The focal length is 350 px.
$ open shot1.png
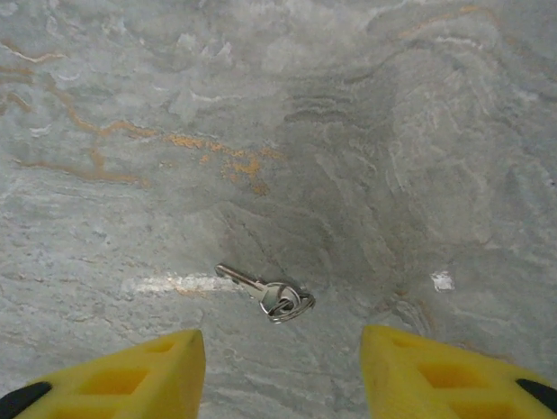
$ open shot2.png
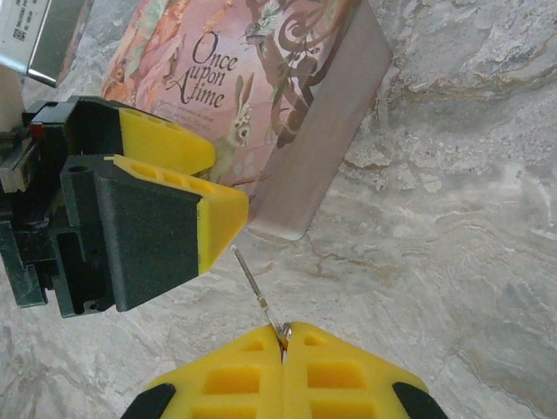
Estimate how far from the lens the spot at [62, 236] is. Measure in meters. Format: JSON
{"result_m": 0.129}

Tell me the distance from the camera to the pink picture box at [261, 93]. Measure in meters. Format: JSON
{"result_m": 0.229}

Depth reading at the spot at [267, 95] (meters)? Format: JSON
{"result_m": 0.225}

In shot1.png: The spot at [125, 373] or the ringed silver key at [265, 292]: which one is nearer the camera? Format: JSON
{"result": "spot at [125, 373]"}

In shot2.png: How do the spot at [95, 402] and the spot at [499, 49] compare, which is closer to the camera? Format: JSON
{"result": "spot at [499, 49]"}

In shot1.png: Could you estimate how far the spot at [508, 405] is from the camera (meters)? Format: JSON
{"result_m": 0.058}

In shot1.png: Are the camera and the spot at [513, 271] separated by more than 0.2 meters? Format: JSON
{"result": false}

